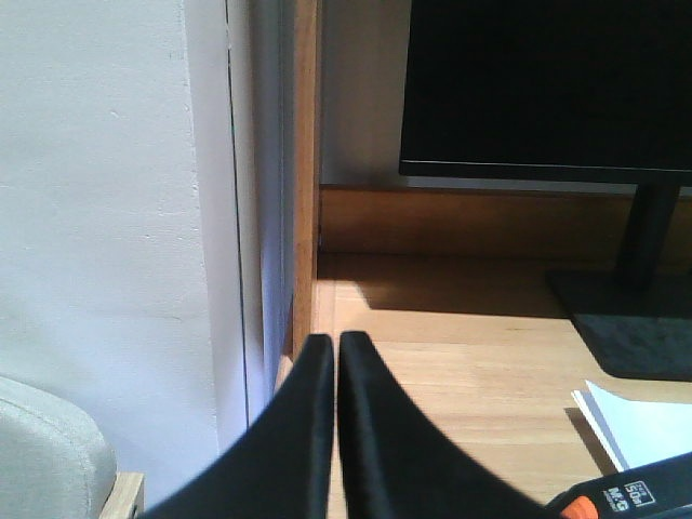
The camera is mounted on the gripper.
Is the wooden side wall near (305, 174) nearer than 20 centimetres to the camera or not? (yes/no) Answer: no
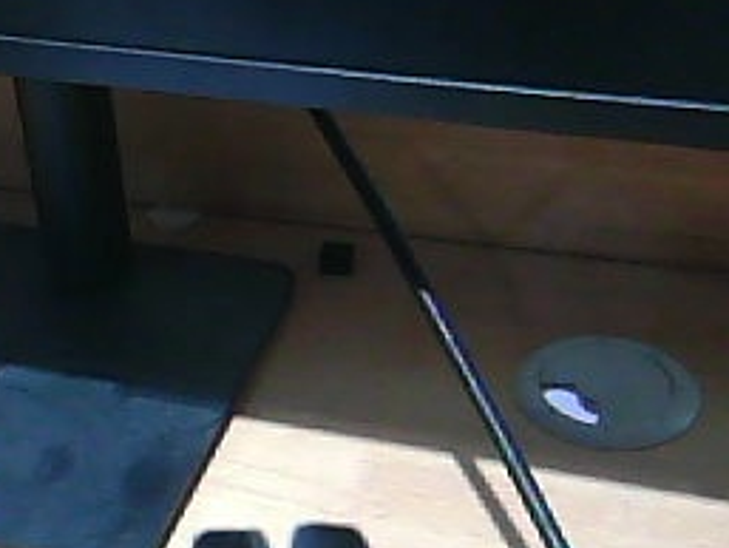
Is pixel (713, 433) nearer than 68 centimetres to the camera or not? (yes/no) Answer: yes
